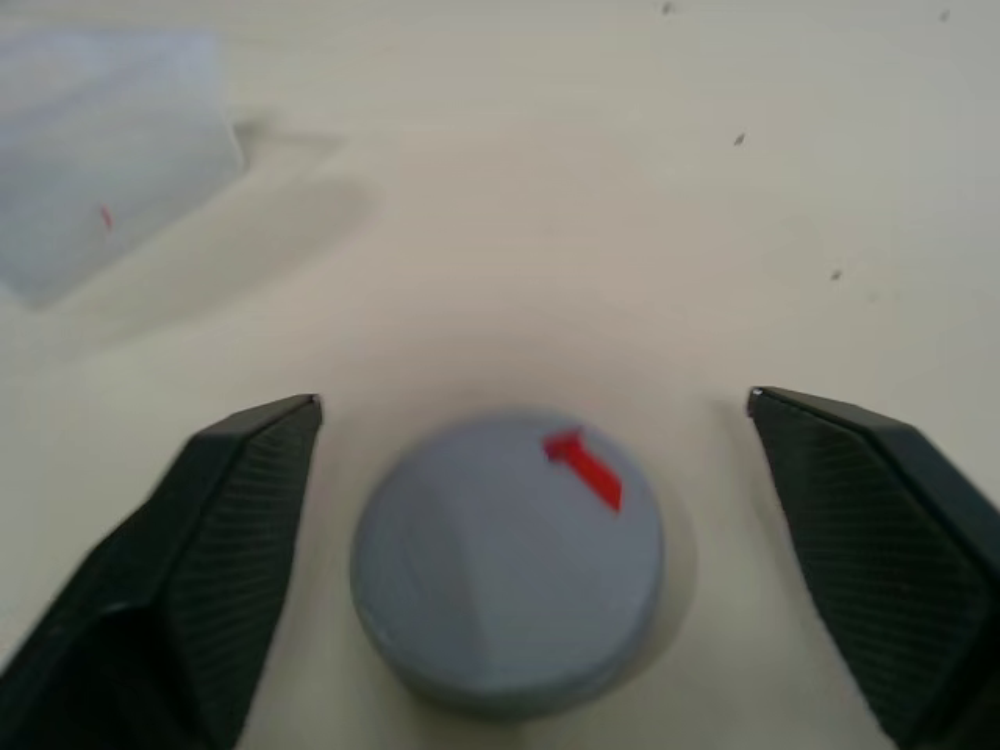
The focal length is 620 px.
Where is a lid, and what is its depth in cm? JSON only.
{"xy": [510, 563], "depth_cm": 7.9}
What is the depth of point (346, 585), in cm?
9.2
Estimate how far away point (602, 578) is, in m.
0.079
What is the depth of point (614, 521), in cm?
8.4
